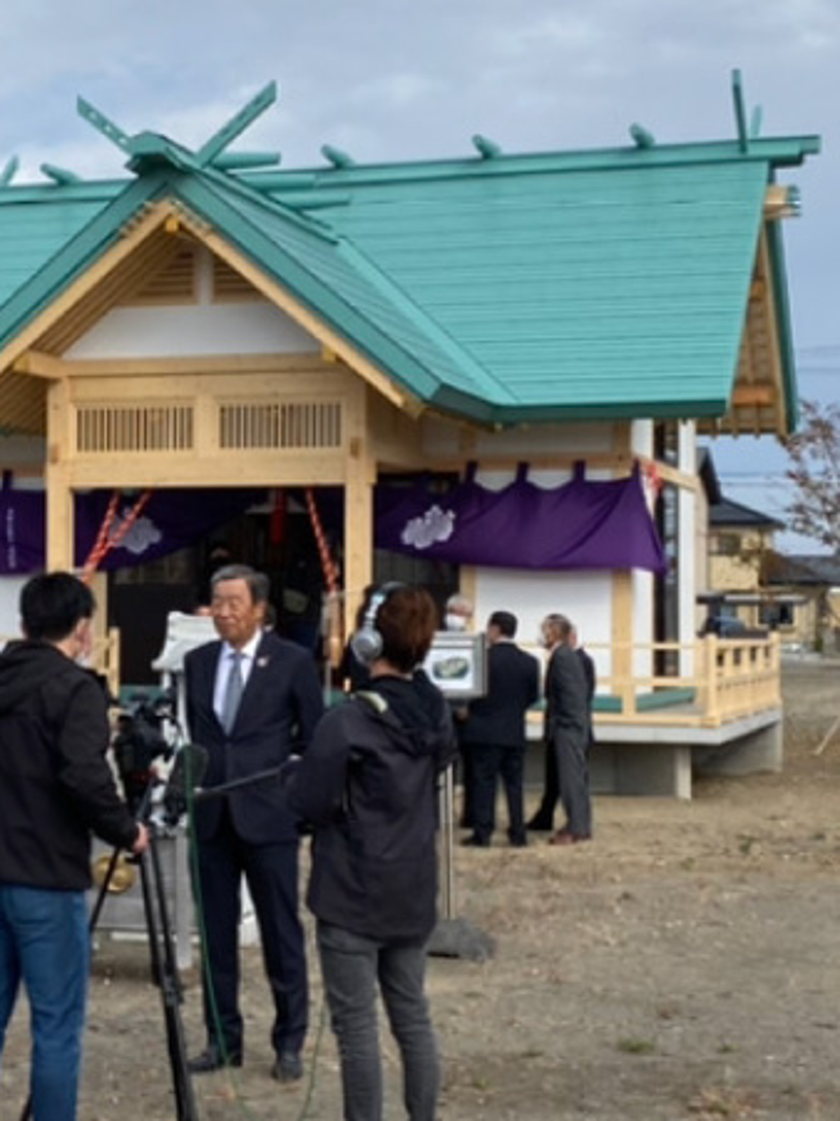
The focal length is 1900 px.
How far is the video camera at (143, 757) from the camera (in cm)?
628.1
